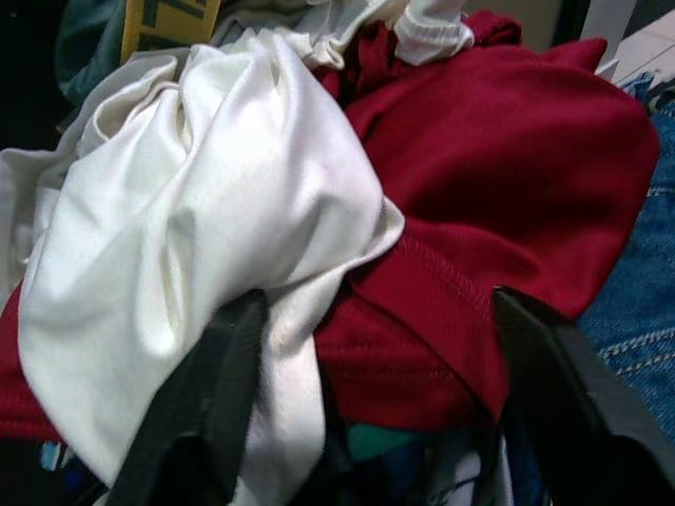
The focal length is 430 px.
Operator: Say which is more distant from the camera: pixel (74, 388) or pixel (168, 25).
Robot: pixel (168, 25)
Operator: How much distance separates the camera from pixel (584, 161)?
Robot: 125 millimetres
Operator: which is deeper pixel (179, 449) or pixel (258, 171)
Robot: pixel (258, 171)
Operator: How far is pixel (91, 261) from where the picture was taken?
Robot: 112 millimetres
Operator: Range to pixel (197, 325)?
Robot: 94 millimetres
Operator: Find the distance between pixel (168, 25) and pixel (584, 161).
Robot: 159 millimetres
